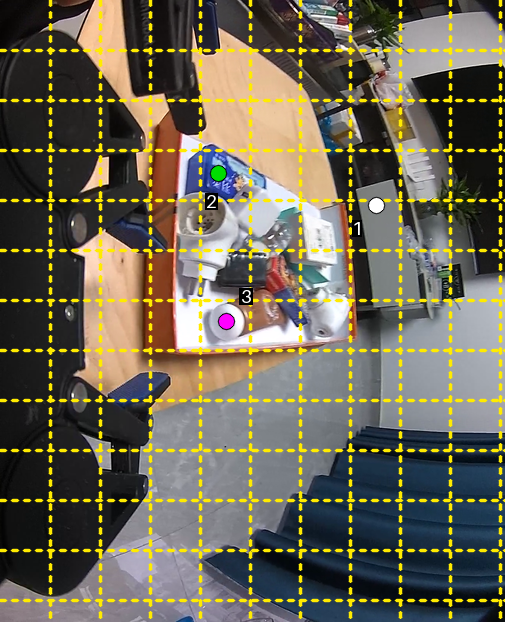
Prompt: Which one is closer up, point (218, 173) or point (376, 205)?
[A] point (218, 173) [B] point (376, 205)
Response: A

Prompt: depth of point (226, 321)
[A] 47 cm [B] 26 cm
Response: B

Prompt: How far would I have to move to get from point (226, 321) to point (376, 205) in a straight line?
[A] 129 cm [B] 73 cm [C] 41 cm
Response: A

